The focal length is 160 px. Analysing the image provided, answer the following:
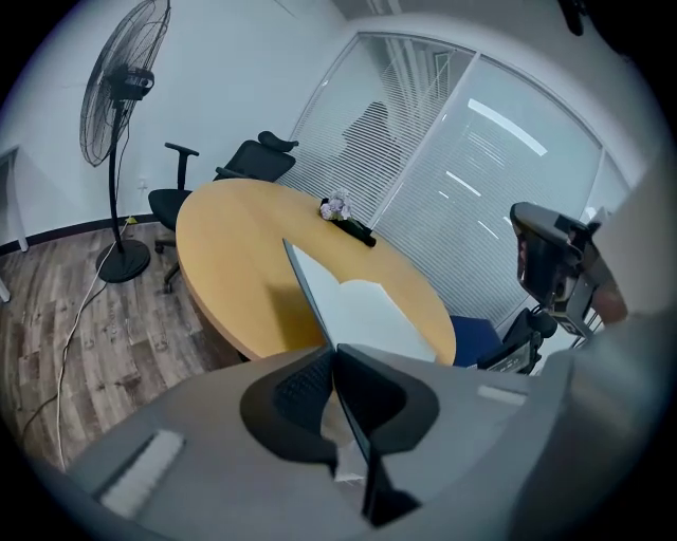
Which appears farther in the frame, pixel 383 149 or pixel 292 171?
pixel 292 171

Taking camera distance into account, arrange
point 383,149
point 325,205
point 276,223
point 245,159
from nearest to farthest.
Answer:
point 276,223
point 325,205
point 383,149
point 245,159

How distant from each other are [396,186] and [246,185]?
2.762ft

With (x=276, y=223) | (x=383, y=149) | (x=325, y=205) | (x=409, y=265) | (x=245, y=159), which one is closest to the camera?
(x=276, y=223)

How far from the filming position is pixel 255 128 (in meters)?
1.034

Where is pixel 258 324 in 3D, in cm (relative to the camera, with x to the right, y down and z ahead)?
(-8.3, 6.6, 16.1)

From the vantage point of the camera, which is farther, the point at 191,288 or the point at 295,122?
the point at 295,122

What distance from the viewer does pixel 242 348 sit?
0.135 meters

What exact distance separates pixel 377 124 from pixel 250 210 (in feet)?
3.654

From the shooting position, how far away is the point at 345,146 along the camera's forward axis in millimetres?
1020

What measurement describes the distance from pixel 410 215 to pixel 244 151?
1.334 meters

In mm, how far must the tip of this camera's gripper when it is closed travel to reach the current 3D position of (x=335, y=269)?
246

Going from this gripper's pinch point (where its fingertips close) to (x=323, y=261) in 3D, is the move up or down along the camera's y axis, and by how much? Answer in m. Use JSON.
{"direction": "up", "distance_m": 0.063}

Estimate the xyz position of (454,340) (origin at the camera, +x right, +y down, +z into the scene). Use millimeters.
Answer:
(370, 232, 392)

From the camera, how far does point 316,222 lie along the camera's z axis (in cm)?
55.5

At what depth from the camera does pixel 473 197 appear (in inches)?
27.59

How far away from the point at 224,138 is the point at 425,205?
1635mm

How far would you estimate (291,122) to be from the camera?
3.720ft

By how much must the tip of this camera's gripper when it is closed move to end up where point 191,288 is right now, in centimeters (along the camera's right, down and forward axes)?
(-17.0, -2.7, 3.5)

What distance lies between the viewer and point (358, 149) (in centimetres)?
98.0

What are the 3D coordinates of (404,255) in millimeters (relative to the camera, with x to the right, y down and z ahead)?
(462, -69, 983)

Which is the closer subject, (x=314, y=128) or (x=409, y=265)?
(x=409, y=265)

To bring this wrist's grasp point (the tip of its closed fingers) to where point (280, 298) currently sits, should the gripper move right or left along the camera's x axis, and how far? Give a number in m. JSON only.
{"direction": "left", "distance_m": 0.080}

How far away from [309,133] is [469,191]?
130.8 cm

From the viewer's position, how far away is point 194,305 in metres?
0.762

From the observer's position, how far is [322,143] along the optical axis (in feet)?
3.625

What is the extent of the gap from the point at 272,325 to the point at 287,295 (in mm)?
57
